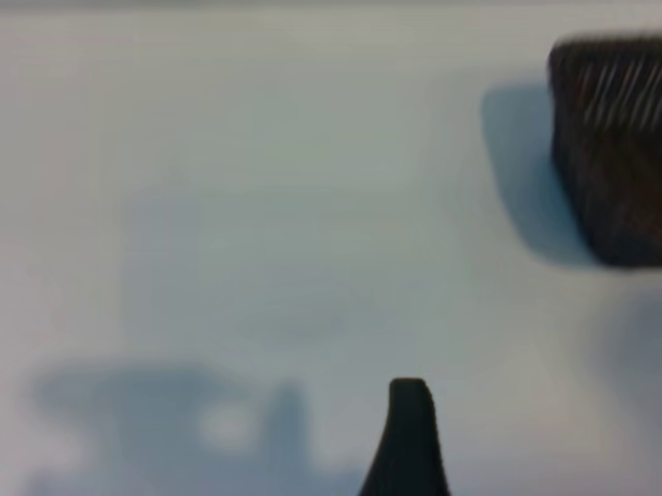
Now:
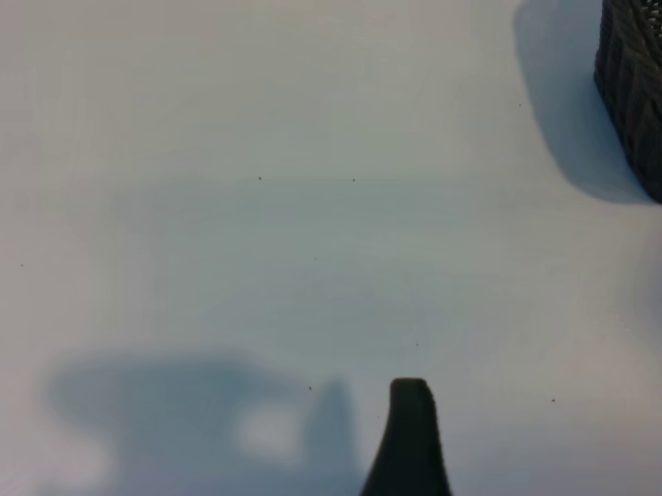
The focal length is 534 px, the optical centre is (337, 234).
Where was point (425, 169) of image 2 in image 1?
[397, 244]
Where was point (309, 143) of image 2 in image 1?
[301, 221]
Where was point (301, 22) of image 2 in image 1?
[294, 113]
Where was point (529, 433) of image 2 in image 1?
[477, 468]
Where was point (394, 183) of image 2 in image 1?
[371, 256]
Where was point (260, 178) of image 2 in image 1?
[260, 253]
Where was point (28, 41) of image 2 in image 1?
[64, 133]
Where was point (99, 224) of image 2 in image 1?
[128, 295]
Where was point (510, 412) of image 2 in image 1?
[463, 451]
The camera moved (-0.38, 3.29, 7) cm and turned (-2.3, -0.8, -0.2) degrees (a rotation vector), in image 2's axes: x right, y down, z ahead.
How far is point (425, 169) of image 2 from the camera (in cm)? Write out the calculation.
Match in image 1: (397, 244)
Lens distortion: small
Corrected for the turn = (397, 244) rotated by (2.3, 0.8, 0.2) degrees = (405, 223)
Parallax in y = 223 − 169 = 54 px
Pixels from centre = 223 − 234 = -11 px
Depth = (focal length × move down − pixels from centre × move ahead) ÷ parallax = (534 × 3.29 − (-11) × 7) ÷ 54 = (1756.86 − (-77)) ÷ 54 = 1833.86 ÷ 54 = 34.0 cm
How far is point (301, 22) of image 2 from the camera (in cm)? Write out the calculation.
Match in image 1: (294, 113)
Lens distortion: small
Corrected for the turn = (294, 113) rotated by (2.3, 0.8, 0.2) degrees = (302, 90)
Parallax in y = 90 − 22 = 68 px
Pixels from centre = 90 − 234 = -144 px
Depth = (focal length × move down − pixels from centre × move ahead) ÷ parallax = (534 × 3.29 − (-144) × 7) ÷ 68 = (1756.86 − (-1008)) ÷ 68 = 2764.86 ÷ 68 = 40.7 cm
